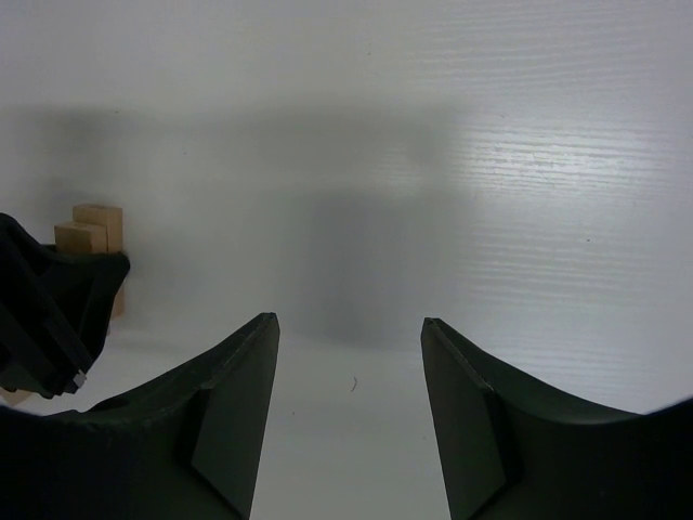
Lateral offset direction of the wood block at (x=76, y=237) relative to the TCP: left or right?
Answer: Looks like left.
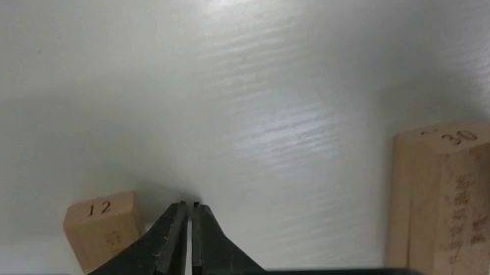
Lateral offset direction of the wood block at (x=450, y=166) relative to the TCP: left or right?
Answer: Looks like right.
